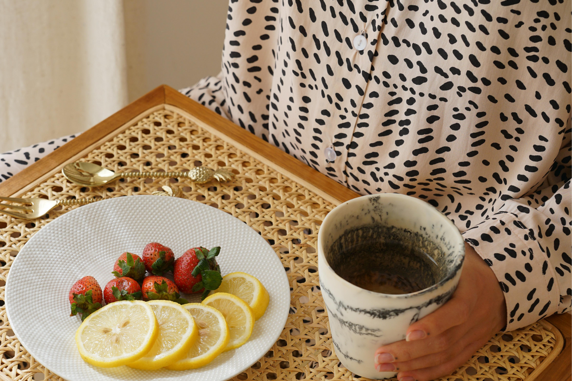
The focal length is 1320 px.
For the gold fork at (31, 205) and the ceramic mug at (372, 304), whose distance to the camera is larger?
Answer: the gold fork
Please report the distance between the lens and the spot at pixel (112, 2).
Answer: The spot at pixel (112, 2) sits about 149.2 centimetres away.
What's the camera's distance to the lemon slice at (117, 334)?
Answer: 92.0 centimetres or so.
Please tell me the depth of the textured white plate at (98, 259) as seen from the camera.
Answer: It's about 99.3 centimetres away.
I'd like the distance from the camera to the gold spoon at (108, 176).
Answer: That's 105.4 centimetres.
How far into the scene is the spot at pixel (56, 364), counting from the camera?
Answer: The spot at pixel (56, 364) sits about 91.1 centimetres away.
